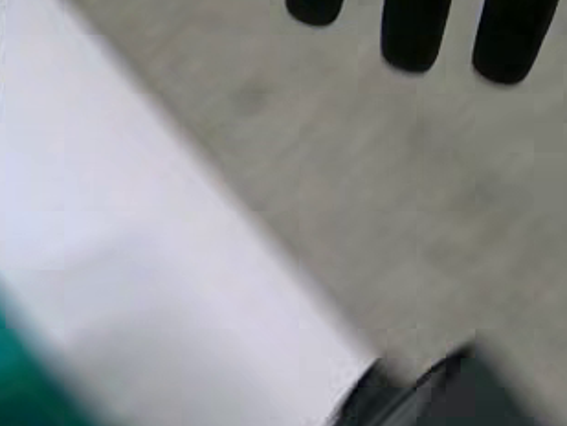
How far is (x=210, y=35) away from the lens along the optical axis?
0.61 meters

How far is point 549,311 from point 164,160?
0.34m

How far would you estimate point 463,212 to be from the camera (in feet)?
1.88

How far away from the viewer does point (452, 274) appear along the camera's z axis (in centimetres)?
58.1

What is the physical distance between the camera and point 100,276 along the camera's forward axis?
0.41 meters

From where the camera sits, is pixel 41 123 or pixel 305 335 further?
pixel 305 335

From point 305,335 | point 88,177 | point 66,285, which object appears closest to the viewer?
point 66,285

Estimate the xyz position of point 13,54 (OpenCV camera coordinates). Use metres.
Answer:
(-0.192, -0.112, 0.531)

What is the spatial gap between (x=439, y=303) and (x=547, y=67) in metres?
0.20

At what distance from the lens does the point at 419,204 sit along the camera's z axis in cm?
58.2

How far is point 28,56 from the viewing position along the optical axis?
548 millimetres

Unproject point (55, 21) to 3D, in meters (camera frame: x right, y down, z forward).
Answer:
(-0.195, -0.163, 0.643)

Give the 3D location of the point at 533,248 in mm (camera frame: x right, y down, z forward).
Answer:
(195, 28, 561)

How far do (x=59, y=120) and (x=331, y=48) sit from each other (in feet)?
0.71

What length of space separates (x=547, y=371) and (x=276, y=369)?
0.23m

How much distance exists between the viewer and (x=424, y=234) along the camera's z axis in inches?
22.96

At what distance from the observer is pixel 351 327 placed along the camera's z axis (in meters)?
0.61

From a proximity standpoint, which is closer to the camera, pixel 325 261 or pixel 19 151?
pixel 19 151

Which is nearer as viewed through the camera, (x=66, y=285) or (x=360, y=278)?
(x=66, y=285)

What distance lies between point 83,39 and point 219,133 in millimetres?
147

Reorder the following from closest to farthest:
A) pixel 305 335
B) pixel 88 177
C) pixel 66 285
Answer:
pixel 66 285 < pixel 88 177 < pixel 305 335

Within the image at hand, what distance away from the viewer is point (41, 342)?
34.0 cm

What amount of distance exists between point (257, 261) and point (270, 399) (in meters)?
0.17
